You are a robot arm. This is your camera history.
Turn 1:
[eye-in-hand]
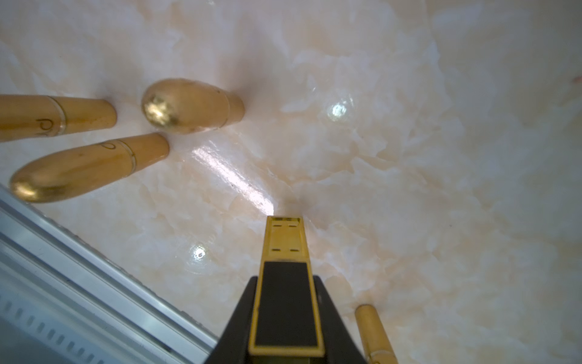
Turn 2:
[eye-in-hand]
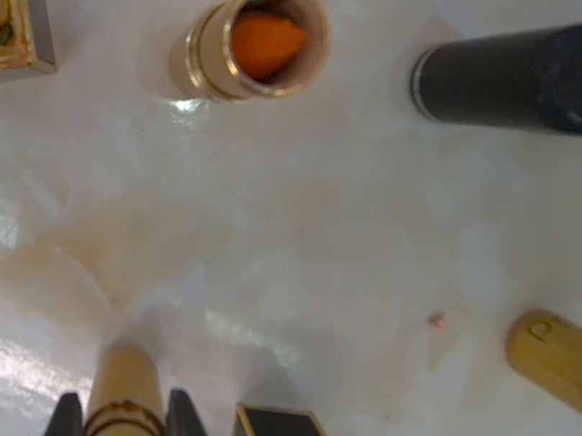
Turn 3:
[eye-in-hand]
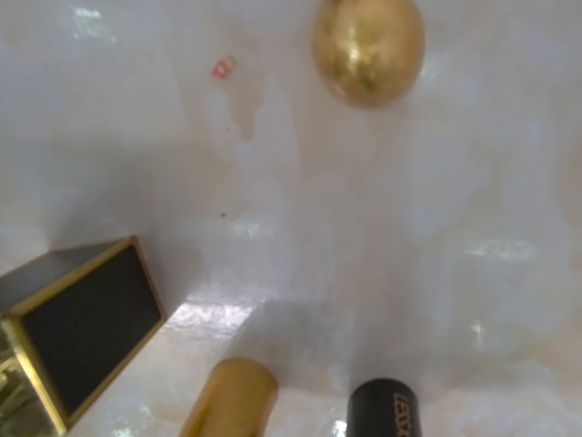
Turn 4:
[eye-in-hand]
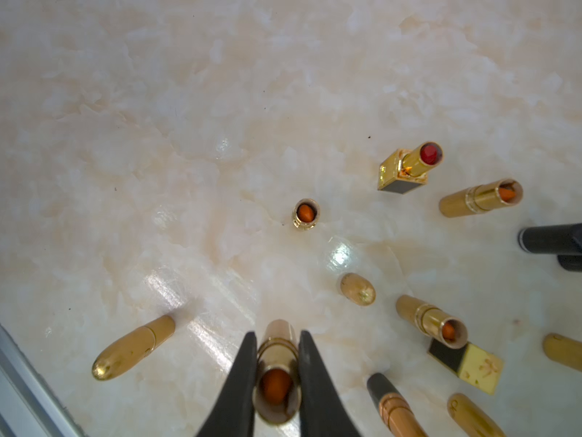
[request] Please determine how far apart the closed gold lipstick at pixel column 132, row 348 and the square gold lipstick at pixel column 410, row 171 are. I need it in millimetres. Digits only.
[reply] 214
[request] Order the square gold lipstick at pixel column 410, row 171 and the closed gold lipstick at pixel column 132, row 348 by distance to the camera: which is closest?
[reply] closed gold lipstick
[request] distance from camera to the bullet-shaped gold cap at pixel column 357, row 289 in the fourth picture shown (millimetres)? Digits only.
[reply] 179
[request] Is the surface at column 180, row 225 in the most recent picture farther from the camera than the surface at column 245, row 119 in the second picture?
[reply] Yes
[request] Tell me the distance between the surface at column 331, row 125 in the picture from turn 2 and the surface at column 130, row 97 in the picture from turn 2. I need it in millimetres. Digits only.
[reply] 56
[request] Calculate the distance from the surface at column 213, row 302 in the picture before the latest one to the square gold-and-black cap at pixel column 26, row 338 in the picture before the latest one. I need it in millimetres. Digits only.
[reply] 40
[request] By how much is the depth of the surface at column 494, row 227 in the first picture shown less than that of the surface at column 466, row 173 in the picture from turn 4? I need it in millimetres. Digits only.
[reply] 82
